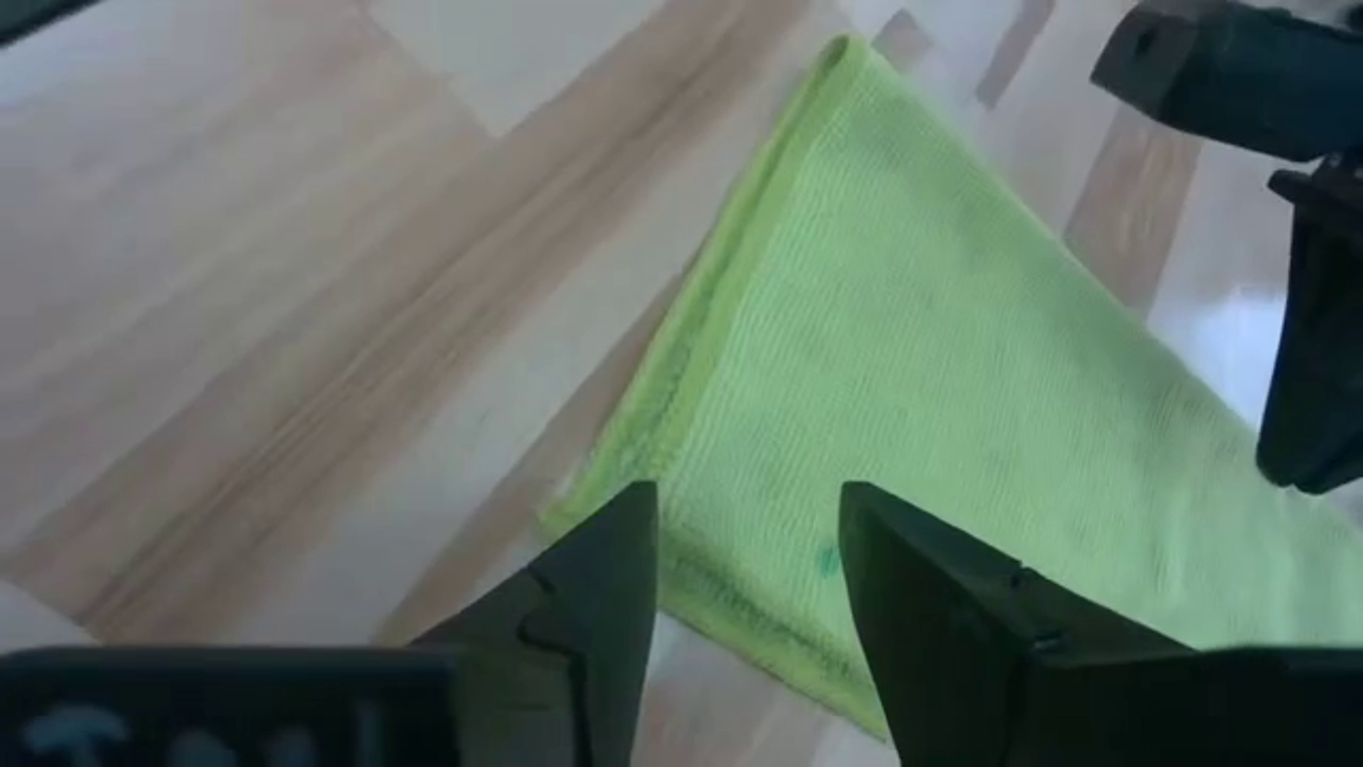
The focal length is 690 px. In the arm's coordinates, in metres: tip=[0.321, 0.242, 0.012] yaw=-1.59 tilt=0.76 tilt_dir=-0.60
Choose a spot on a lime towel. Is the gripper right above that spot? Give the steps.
Lime towel: pixel (897, 348)
Going straight down, the gripper lands at: (671, 515)
Error right in the image ≈ 0.063 m
Error up in the image ≈ 0.043 m
Image right, in the arm's axes = (cos(yaw), sin(yaw)) = (cos(-1.59), sin(-1.59)) = (-0.019, -1.000)
Image up, in the arm's axes = (-sin(yaw), cos(yaw)) = (1.000, -0.019)
Move = error right · image right + error up · image up = 0.063 · (-0.019, -1.000) + 0.043 · (1.000, -0.019) = (0.042, -0.064) m
New position = tip + move = (0.321, 0.242) + (0.042, -0.064) = (0.363, 0.178) m
Length of the move = √(0.042² + (-0.064)²) = 0.077 m
Lined up (within 0.02 m)? 0.077 ≥ 0.02, so no
